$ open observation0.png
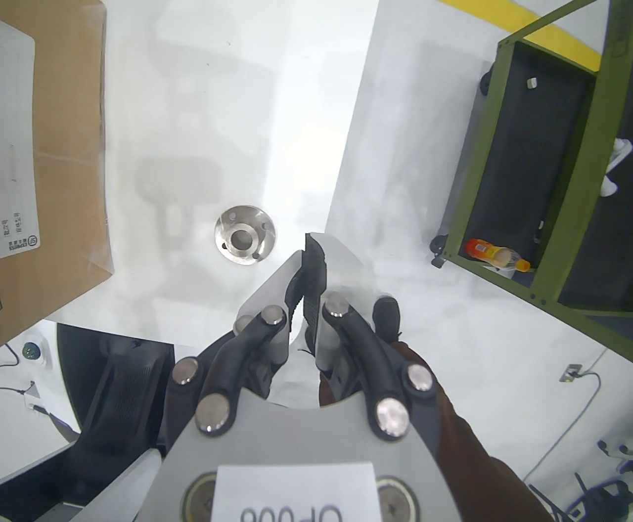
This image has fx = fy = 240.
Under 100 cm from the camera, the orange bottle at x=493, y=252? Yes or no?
yes
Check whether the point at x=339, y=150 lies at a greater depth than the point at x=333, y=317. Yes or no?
yes
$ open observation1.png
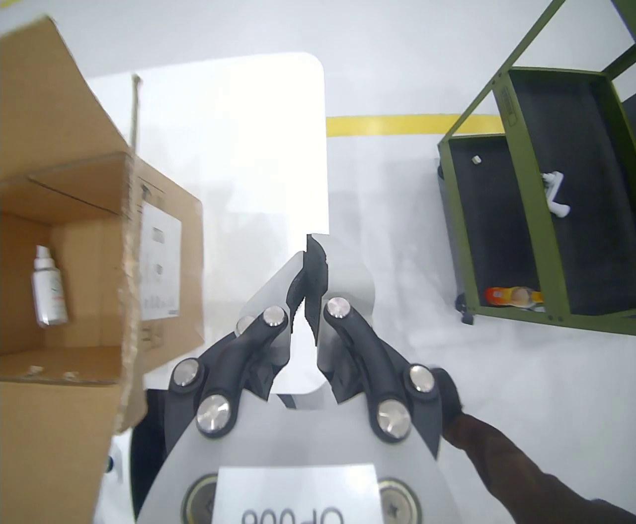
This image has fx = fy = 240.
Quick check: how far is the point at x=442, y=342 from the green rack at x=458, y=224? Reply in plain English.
45.1 cm
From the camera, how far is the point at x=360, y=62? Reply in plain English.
112.6 cm, roughly.
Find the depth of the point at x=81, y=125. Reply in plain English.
About 22.0 cm.
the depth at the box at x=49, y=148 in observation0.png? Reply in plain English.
It's 14.6 cm away.
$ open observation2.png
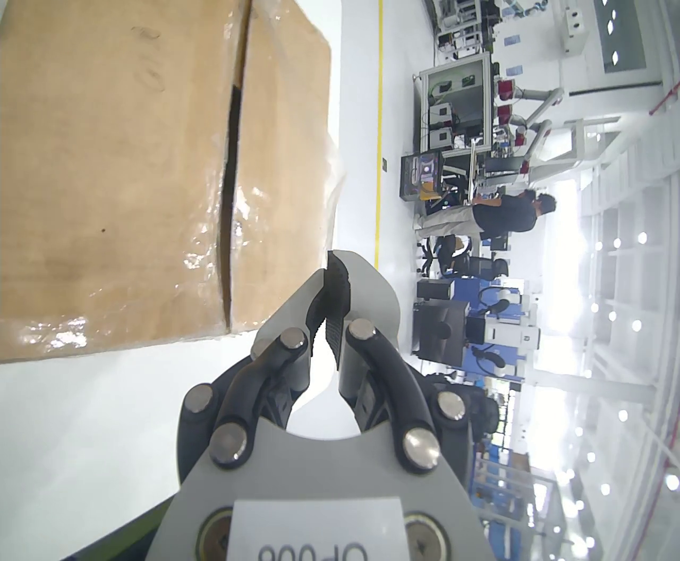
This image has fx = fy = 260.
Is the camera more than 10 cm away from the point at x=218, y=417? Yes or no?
no
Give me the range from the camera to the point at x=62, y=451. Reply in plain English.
Roughly 22.4 cm from the viewpoint.
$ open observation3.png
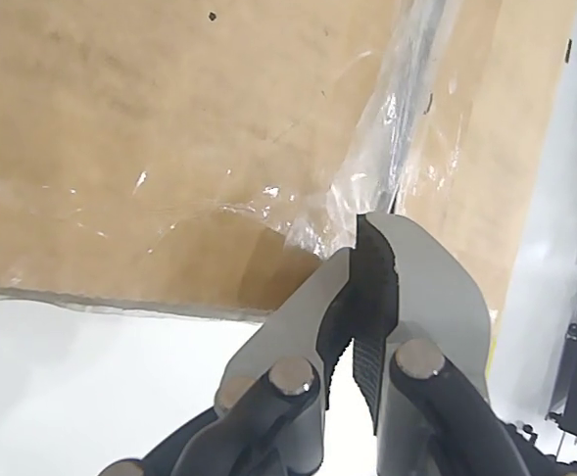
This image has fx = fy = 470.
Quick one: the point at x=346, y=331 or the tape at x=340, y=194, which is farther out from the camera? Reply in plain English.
The tape at x=340, y=194 is the farther one.
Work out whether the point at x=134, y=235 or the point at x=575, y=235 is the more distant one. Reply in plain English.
The point at x=575, y=235 is the farther one.
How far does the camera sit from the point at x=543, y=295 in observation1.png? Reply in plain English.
Approximately 52.5 cm.
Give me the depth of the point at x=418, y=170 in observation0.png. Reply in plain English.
78.1 cm, roughly.
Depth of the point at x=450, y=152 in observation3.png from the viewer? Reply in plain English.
Maybe 17.9 cm.
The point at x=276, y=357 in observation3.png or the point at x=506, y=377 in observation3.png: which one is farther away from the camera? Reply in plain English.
The point at x=506, y=377 in observation3.png, by depth.
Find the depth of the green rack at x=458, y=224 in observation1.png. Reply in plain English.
Roughly 83.8 cm.
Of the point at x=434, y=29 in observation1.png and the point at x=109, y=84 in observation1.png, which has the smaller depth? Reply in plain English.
The point at x=109, y=84 in observation1.png is closer to the camera.
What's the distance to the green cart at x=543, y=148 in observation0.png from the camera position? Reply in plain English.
That's 67.8 cm.
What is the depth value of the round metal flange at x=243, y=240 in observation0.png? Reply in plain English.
Around 21.1 cm.
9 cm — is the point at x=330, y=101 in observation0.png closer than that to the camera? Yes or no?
no
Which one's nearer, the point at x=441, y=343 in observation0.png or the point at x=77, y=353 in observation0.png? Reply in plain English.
The point at x=77, y=353 in observation0.png is the nearer one.
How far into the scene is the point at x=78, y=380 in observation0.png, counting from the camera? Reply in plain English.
Roughly 60.4 cm.
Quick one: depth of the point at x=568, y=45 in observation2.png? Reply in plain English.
The camera is 449.4 cm from the point at x=568, y=45 in observation2.png.
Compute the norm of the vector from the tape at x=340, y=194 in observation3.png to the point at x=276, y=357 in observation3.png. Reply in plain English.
The distance is about 6.3 cm.
